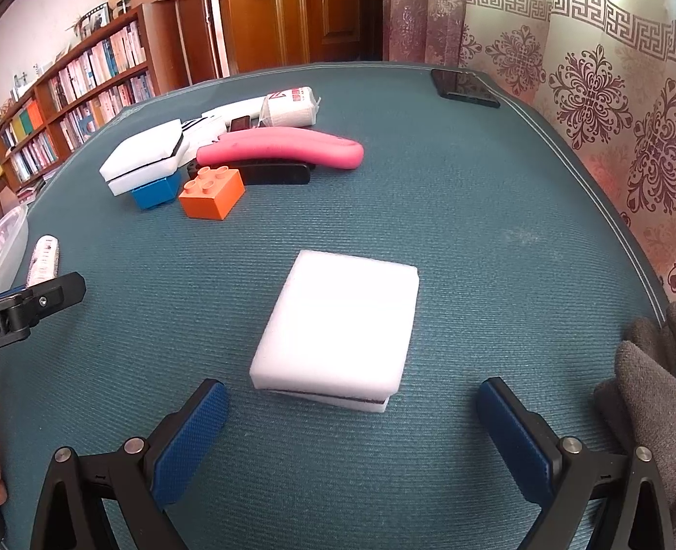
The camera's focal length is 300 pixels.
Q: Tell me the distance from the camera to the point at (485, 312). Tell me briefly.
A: Looks like 4.9 inches.
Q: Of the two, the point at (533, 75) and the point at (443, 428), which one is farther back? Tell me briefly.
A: The point at (533, 75) is more distant.
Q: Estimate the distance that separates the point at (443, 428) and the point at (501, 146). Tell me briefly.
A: I get 9.7 inches.
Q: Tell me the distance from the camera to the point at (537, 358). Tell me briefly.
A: About 4.2 inches from the camera.
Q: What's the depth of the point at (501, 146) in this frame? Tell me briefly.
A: Maybe 8.9 inches.
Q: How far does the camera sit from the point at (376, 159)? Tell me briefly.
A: Roughly 8.2 inches.
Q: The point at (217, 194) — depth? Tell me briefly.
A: Estimated at 6.6 inches.
